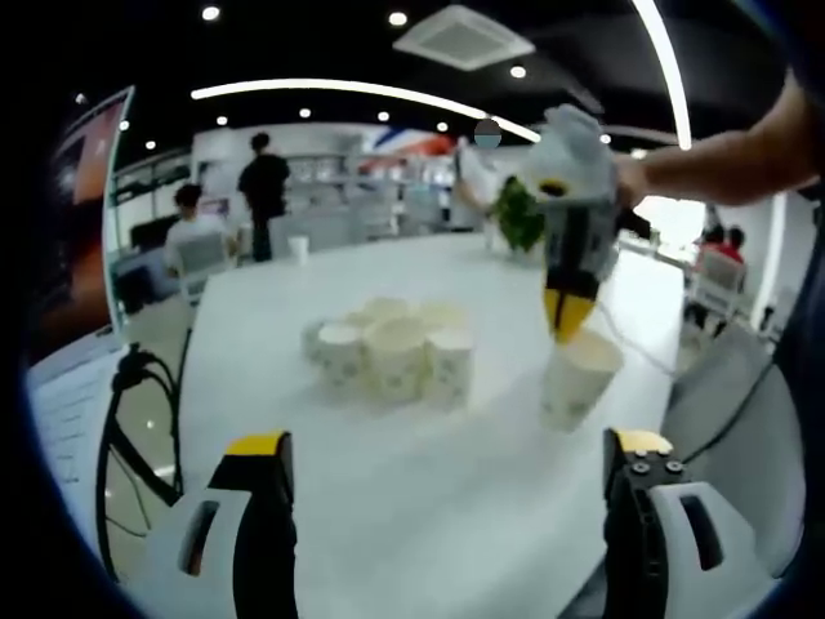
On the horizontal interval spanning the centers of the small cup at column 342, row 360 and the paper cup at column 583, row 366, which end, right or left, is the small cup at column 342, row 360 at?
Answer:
left
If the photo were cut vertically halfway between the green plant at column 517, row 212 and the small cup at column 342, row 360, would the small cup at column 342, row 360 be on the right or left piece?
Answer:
left
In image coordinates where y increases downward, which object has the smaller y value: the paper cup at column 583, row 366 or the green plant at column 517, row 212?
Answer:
the green plant
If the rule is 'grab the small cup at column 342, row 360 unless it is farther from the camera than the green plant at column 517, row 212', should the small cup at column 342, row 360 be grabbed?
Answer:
yes
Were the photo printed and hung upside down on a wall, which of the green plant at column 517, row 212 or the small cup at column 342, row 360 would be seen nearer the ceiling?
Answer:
the small cup
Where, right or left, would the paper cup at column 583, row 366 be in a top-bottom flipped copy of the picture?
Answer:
right
